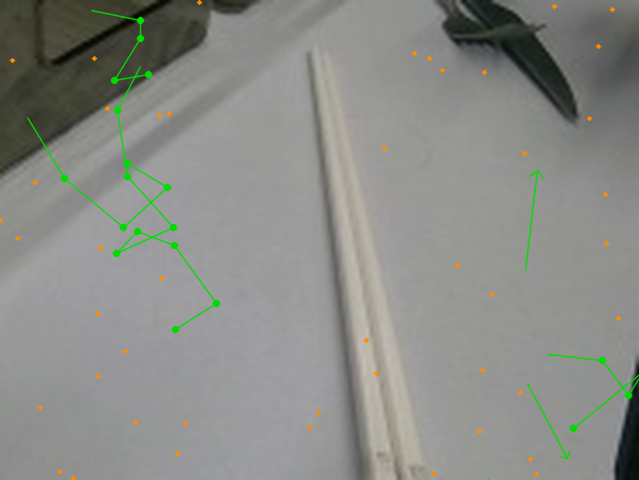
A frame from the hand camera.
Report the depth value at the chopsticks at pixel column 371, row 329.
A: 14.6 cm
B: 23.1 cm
B

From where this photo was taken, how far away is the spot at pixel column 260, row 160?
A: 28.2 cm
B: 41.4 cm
A

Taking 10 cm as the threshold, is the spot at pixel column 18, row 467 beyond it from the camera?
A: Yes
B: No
A

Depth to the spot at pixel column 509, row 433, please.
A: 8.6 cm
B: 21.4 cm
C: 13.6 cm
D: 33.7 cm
B

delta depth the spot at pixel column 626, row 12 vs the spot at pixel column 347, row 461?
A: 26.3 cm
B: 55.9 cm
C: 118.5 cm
A

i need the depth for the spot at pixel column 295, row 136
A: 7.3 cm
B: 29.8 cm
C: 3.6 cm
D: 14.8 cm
B

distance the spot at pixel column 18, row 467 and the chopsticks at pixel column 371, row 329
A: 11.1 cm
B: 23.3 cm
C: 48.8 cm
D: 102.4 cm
A

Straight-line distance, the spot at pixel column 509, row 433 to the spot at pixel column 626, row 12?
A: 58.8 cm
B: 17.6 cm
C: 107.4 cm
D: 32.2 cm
D

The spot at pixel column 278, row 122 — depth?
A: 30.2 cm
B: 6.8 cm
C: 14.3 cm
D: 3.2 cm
A

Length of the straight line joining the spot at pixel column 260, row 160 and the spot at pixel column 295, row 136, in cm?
2.3 cm

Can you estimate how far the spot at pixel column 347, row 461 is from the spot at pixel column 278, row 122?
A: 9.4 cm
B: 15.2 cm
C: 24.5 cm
B

